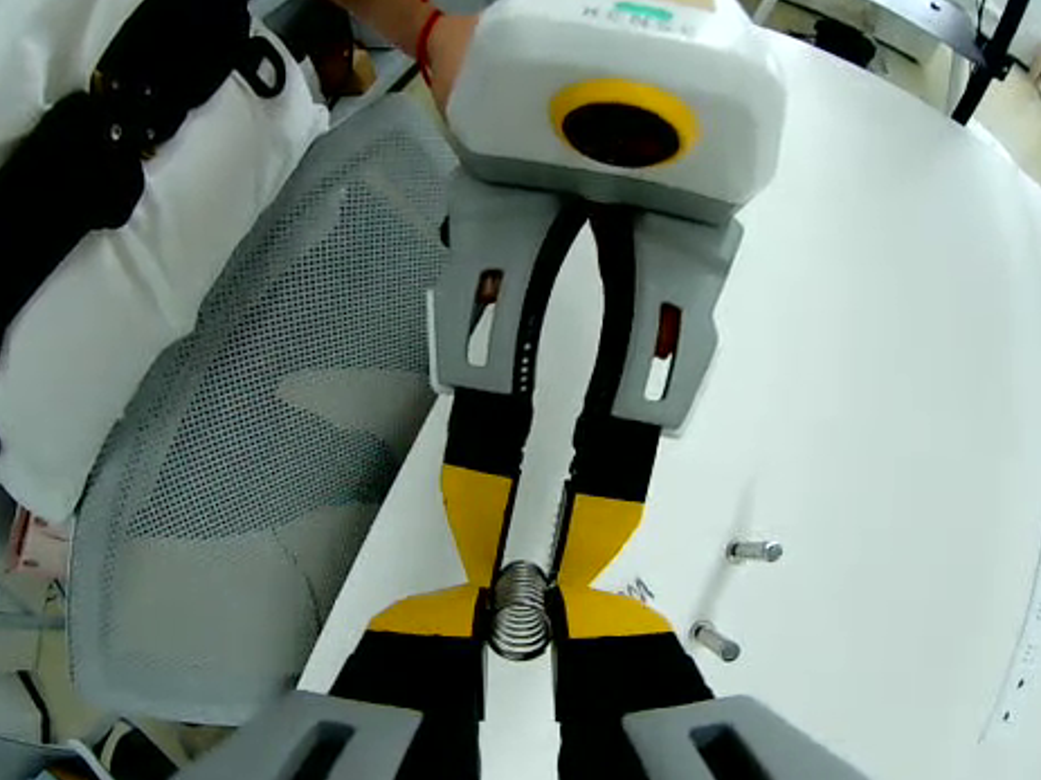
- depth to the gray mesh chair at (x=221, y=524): 9.7 in
